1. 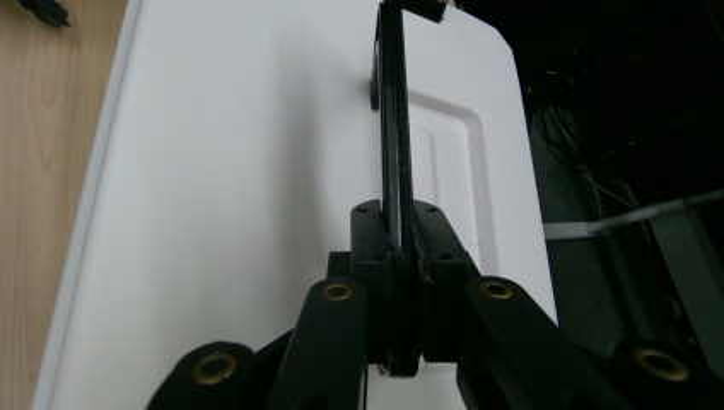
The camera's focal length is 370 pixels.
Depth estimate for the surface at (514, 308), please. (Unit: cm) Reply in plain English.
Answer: It's about 6.6 cm away.
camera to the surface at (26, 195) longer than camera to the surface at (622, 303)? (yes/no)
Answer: no
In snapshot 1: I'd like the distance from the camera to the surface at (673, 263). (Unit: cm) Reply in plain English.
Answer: I'd estimate 136.1 cm.
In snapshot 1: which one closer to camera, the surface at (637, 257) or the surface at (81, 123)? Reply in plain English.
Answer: Pretty sure it's the surface at (81, 123).
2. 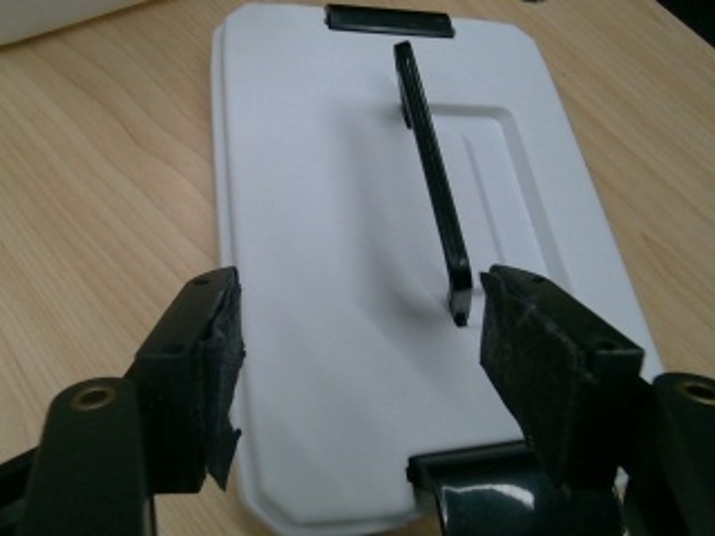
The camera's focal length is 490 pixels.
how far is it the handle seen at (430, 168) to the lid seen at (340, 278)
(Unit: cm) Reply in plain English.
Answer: Approximately 5.2 cm.
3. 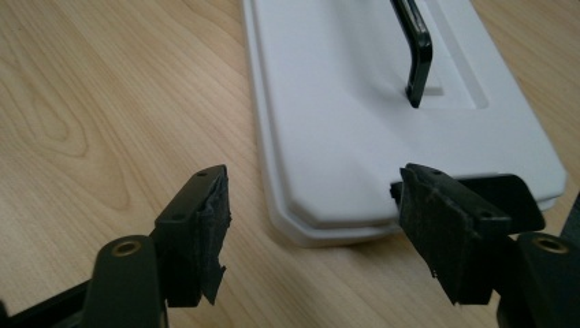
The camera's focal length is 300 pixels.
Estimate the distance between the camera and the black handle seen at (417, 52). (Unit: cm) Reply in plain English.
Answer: 14.3 cm, roughly.
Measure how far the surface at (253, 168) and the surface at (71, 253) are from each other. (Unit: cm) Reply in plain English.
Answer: Somewhere around 9.2 cm.
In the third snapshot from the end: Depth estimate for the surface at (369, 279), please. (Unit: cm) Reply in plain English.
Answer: About 7.8 cm from the camera.
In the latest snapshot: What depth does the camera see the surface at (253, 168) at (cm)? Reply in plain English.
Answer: Close to 16.6 cm.
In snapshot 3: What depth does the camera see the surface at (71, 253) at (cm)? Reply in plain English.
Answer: It's roughly 13.0 cm from the lens.
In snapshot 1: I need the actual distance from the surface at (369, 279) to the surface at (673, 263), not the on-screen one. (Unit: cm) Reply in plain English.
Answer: Estimated: 173.7 cm.
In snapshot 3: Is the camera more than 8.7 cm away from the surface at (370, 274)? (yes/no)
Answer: yes
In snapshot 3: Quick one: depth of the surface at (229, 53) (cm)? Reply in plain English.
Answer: Looks like 19.7 cm.
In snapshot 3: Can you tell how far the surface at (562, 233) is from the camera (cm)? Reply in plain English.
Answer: I'd say 19.2 cm.
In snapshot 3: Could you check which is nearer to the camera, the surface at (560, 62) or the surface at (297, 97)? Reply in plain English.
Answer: Should be the surface at (297, 97).
